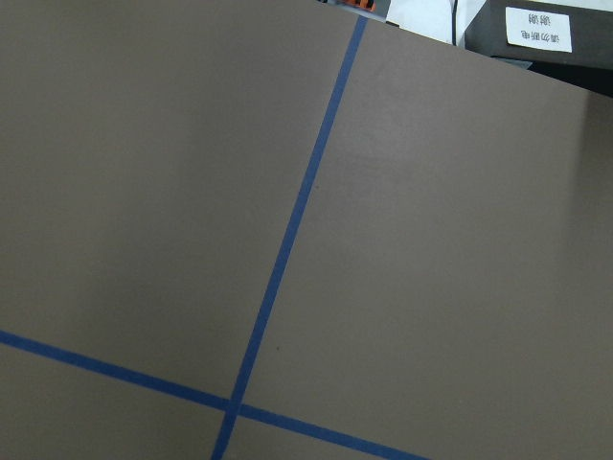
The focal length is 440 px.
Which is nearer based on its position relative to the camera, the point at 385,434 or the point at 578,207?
the point at 385,434

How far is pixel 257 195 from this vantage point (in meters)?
0.411

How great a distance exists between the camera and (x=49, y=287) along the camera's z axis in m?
0.379

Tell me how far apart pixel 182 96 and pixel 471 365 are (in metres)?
0.366

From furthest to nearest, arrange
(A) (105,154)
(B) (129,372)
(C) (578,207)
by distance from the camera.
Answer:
(C) (578,207) → (A) (105,154) → (B) (129,372)

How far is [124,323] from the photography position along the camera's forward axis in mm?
379

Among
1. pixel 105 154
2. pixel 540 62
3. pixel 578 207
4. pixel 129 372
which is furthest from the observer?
pixel 540 62

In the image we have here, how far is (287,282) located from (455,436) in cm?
19.8

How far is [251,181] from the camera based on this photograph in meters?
0.413

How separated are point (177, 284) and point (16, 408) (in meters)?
0.160

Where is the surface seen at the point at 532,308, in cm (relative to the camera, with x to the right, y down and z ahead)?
(21.0, 7.4, 41.4)

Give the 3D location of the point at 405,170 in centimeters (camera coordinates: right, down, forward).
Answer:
(9.5, -5.7, 42.9)

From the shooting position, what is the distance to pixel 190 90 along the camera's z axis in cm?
42.5

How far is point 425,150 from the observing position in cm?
43.5

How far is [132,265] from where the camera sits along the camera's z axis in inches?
15.32

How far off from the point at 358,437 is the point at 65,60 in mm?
436

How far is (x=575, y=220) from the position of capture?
0.435 m

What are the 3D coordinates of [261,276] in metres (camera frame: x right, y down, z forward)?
(-0.041, 0.043, 0.397)

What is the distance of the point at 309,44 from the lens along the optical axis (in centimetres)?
44.5

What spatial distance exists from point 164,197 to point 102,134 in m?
0.084

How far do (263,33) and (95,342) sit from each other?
329 millimetres

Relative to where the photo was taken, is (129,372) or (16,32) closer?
(129,372)

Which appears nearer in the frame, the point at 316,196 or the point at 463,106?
the point at 316,196
